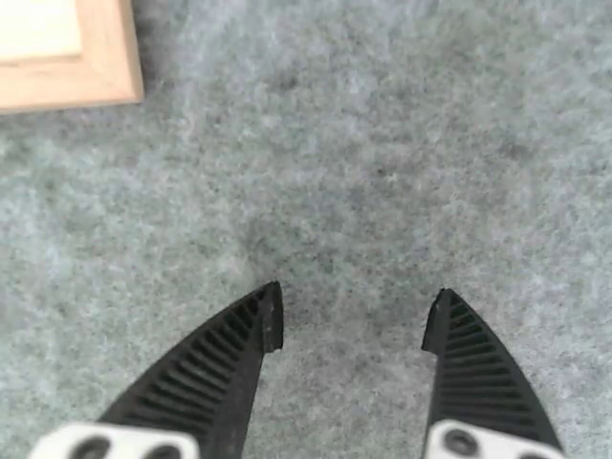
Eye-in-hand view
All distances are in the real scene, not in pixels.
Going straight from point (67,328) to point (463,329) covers 4.2 inches.
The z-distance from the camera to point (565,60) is 4.6 inches.
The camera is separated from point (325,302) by 4.9 inches.
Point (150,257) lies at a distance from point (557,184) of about 4.6 inches.
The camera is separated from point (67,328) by 4.8 inches.
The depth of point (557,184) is 4.9 inches.
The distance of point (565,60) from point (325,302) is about 3.7 inches.
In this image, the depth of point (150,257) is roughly 4.7 inches.
